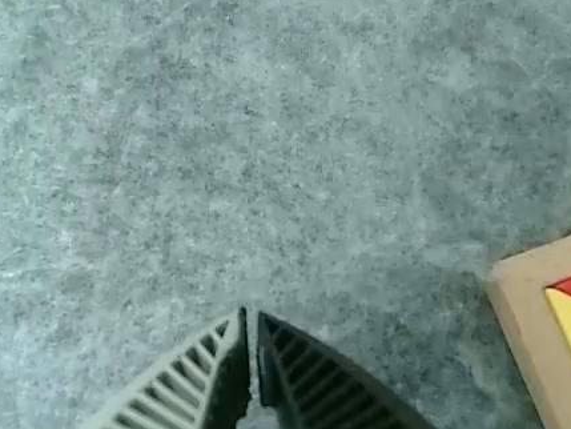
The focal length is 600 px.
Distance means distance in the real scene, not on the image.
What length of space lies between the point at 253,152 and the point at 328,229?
0.024m

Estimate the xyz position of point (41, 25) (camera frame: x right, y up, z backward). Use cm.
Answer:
(-5.6, 4.3, -14.3)

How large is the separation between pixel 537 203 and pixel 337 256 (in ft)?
0.155

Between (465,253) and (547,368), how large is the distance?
29mm

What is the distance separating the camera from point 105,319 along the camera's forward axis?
133 mm

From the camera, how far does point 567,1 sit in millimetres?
144

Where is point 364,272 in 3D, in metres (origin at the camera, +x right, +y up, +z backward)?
(0.018, -0.013, -0.135)

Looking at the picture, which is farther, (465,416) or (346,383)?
(465,416)

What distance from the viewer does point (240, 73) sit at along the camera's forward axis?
0.464 ft

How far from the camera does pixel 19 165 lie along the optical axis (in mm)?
138

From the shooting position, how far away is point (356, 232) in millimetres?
136

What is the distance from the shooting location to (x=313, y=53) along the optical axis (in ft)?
0.467

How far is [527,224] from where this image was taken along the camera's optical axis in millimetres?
137

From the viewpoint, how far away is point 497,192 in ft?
0.452

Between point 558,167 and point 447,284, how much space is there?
0.037m

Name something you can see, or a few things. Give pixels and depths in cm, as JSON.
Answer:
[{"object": "wooden tray", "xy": [527, 296], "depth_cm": 12.8}]
